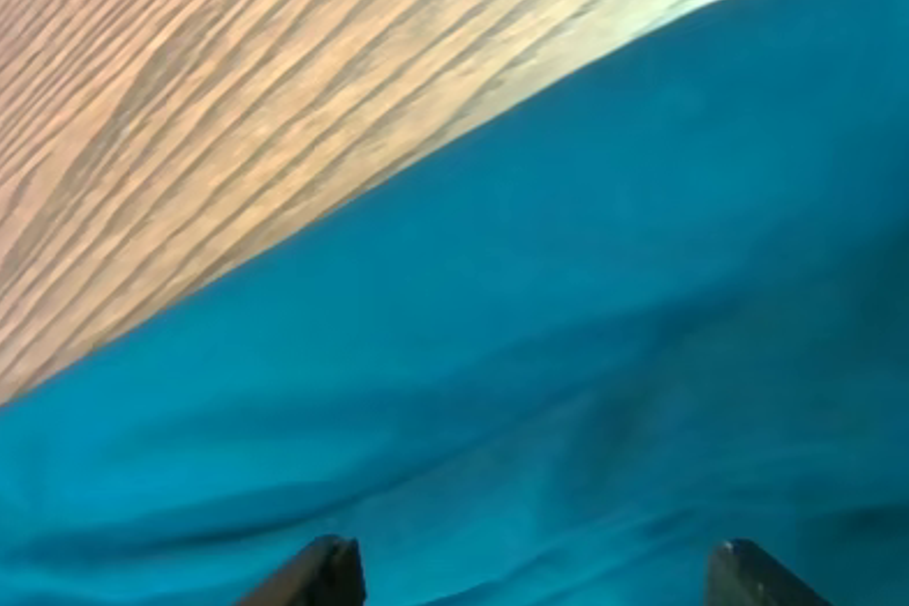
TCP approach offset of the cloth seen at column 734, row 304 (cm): 9
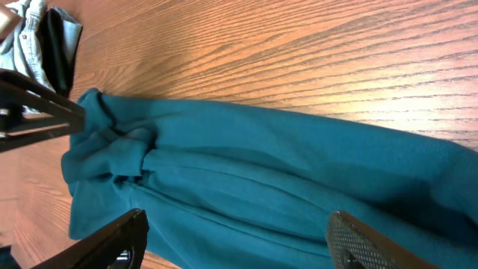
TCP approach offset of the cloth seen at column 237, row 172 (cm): 15
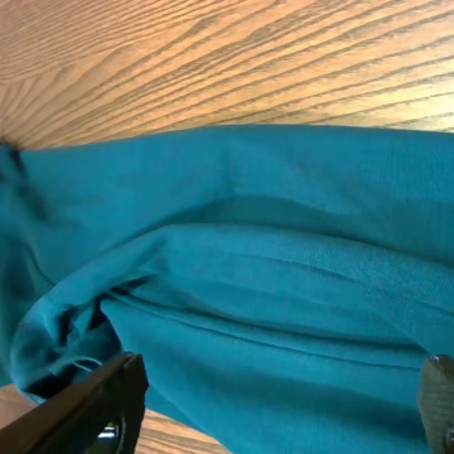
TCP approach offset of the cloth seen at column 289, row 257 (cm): 12
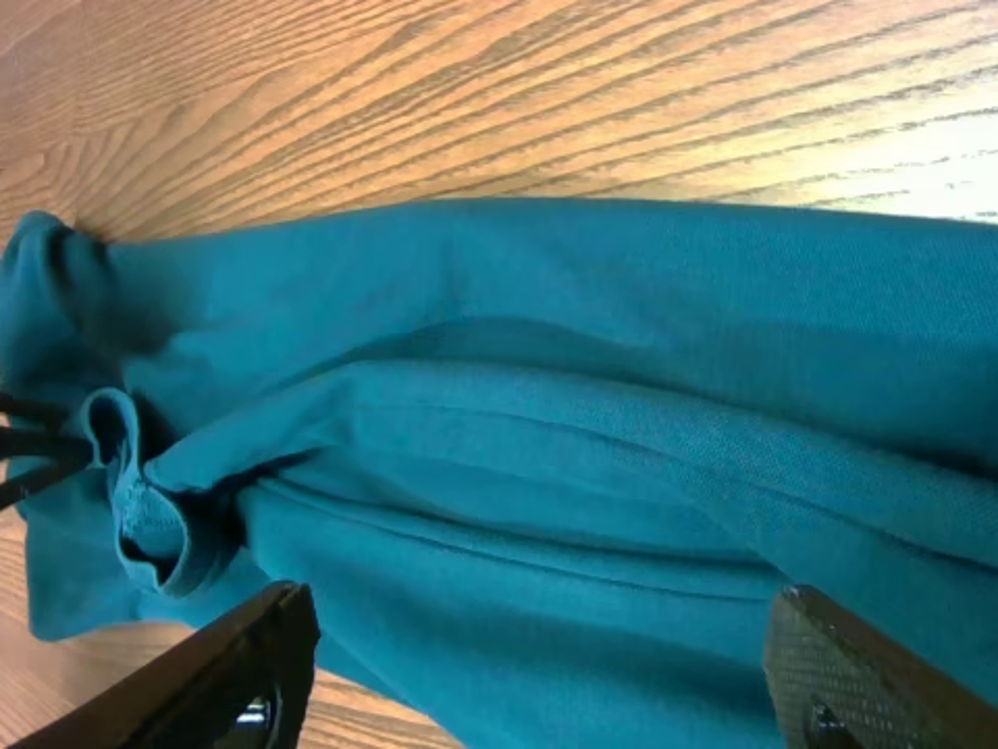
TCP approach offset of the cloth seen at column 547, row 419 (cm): 12
